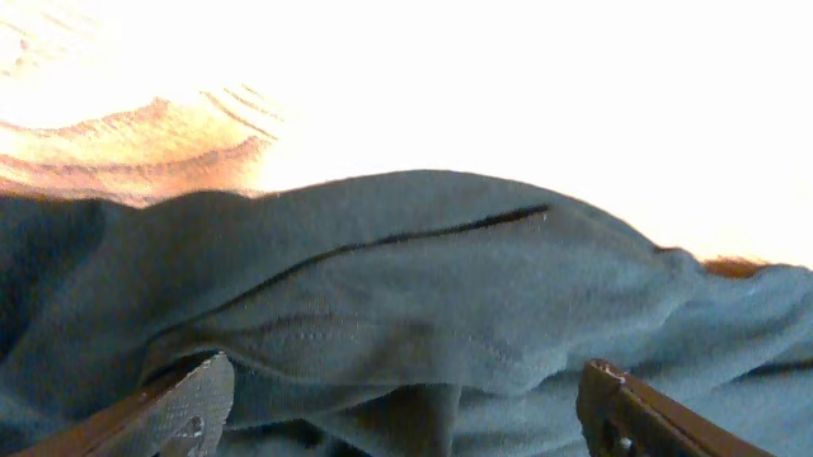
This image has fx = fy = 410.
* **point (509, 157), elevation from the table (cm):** 0
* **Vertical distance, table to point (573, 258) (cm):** 4
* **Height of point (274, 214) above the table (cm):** 2
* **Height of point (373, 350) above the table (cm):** 2
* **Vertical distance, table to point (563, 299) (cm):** 3
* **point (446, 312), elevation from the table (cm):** 2
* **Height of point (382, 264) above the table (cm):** 2
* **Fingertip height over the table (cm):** 6
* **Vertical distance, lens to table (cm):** 15
